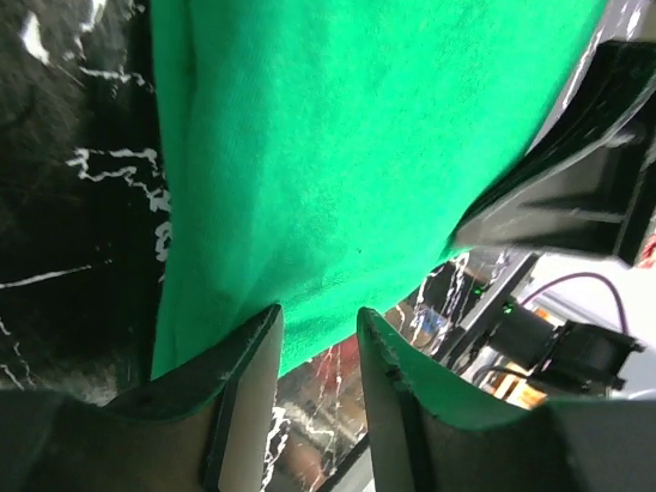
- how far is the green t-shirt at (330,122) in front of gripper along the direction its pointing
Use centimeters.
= 2.7
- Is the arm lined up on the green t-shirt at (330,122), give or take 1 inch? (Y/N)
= N.
